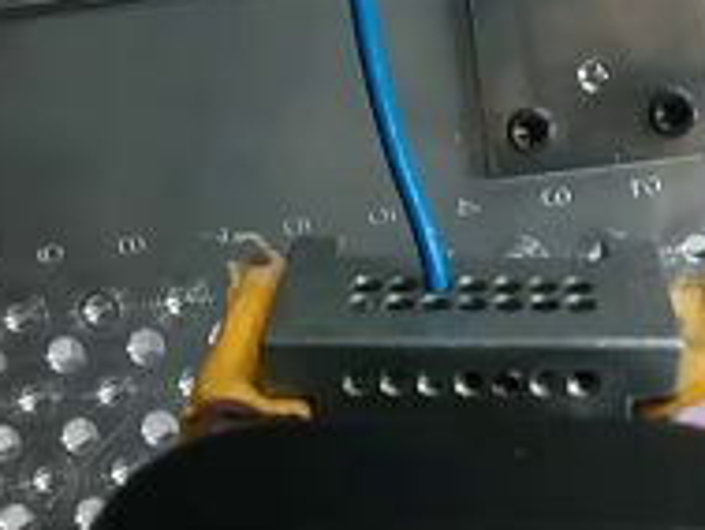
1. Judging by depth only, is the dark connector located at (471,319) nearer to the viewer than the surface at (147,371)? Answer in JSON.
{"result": true}
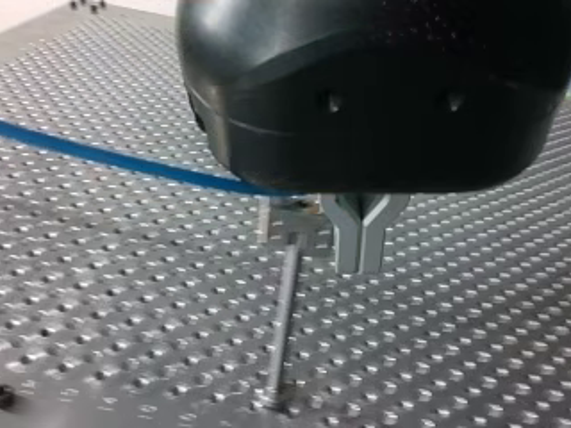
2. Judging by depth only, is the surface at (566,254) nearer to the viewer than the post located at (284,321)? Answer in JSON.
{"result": false}
